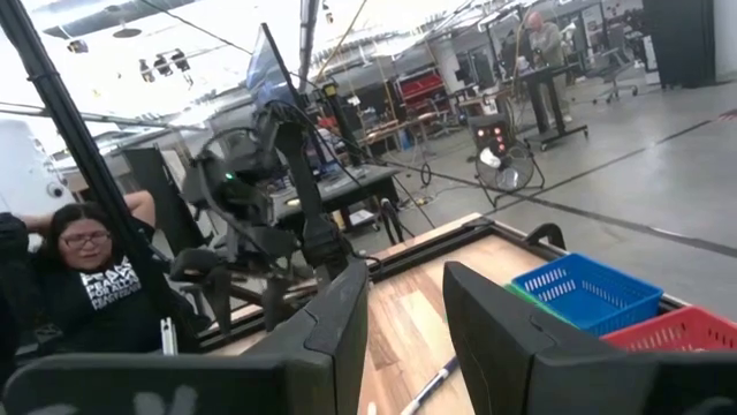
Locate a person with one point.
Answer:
(80, 265)

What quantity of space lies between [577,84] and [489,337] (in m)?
5.245

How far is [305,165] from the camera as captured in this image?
78.3 cm

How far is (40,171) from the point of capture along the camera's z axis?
3449mm

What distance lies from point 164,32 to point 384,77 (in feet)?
7.684

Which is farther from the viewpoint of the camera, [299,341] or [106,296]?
[106,296]

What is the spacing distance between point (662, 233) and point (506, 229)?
6.224 feet

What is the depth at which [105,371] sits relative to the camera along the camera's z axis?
1.41 inches

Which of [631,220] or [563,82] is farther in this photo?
[563,82]

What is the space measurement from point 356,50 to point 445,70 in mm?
1079

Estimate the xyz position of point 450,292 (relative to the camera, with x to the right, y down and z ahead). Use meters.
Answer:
(0.021, 0.021, 0.096)

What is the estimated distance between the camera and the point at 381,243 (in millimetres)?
3246

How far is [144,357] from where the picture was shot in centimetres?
3.6

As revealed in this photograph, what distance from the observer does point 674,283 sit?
174.7 centimetres

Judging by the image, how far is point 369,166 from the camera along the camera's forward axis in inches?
60.57

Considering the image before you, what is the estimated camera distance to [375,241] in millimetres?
3342

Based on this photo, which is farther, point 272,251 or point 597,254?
point 597,254

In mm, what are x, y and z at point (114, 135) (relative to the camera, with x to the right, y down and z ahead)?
(-2618, -762, 3802)
